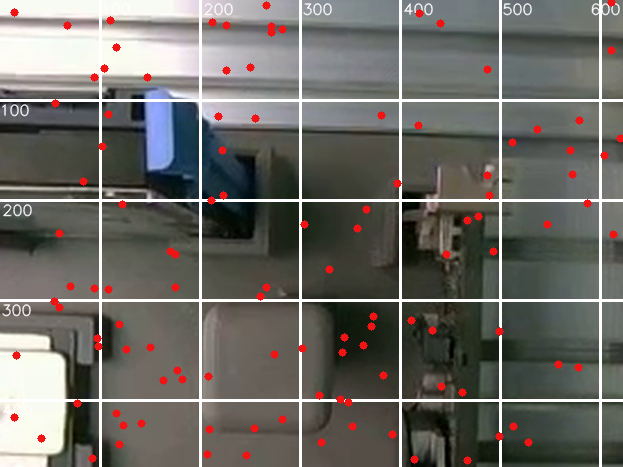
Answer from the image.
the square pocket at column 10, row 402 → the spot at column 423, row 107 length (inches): 7
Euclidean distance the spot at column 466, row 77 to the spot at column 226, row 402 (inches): 8
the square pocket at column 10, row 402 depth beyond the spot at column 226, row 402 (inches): 5
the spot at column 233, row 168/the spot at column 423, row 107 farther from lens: spot at column 423, row 107
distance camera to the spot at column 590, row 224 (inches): 13
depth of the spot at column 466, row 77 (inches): 14
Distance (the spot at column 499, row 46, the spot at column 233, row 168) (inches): 5
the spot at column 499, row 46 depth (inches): 14
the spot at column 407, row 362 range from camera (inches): 13
